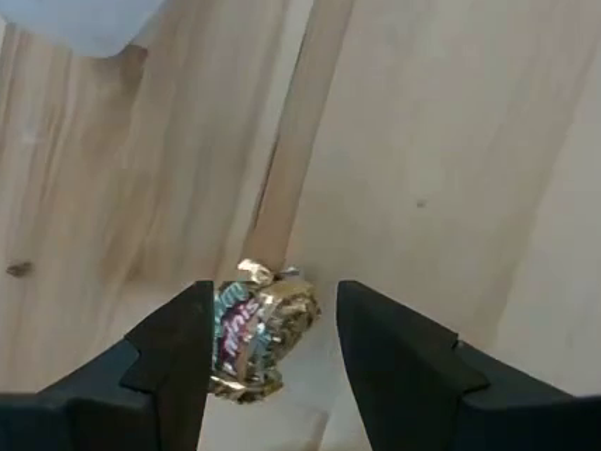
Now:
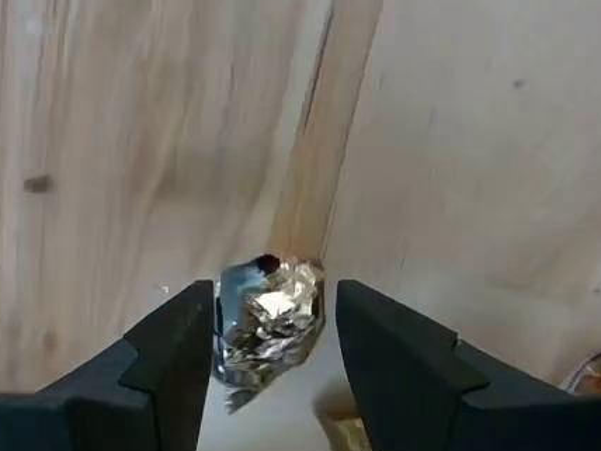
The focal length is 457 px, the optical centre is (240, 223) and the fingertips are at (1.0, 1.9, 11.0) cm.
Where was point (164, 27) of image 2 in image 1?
[139, 149]
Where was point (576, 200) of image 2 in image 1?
[469, 293]
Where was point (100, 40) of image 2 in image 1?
[85, 153]
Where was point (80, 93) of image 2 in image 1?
[65, 194]
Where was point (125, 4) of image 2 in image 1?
[109, 128]
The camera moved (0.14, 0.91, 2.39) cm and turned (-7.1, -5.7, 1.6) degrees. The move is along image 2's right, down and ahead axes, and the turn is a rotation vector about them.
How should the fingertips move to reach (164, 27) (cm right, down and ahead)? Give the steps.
Same point in image 1: (139, 149)
Lens distortion: small
With the camera's turn undone = (139, 149) rotated by (7.1, 5.7, -1.6) degrees = (181, 93)
Shift in y = 93 - 27 = 66 px
Pixels from centre = 93 - 223 = -130 px
Depth = (focal length * move down - pixels from centre * move ahead) / shift = (457 * 0.91 - (-130) * 2.39) / 66 = (415.87 - (-310.7)) / 66 = 726.57 / 66 = 11.0 cm
Right of the camera = (x - centre x) * depth / focal length = (164 - 240) * 11.0 / 457 = -1.8 cm
Down from the camera = (y - centre y) * depth / focal length = (27 - 223) * 11.0 / 457 = -4.7 cm
From the fingertips = (right, down, depth) - fingertips = (-1.8, -4.7, 11.0) - (1.0, 1.9, 11.0) = (-2.8, -6.6, 0.0) cm
If I closed now, would that point be between the fingertips? no
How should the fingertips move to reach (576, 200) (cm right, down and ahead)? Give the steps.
Same point in image 1: (469, 293)
Lens distortion: small
With the camera's turn undone = (469, 293) rotated by (7.1, 5.7, -1.6) degrees = (527, 231)
Shift in x = 527 - 576 = -49 px
Pixels from centre = 527 - 240 = 287 px
Depth = (focal length * move right - pixels from centre * move ahead) / shift = (457 * 0.14 - 287 * 2.39) / (-49) = (63.98 - 685.93) / (-49) = -621.95 / (-49) = 12.7 cm
Right of the camera: about 9.5 cm
Down from the camera: about -0.7 cm
From the fingertips = (right, down, depth) - fingertips = (9.5, -0.7, 12.7) - (1.0, 1.9, 11.0) = (8.5, -2.6, 1.7) cm
If I closed now, would that point be between the fingertips? no
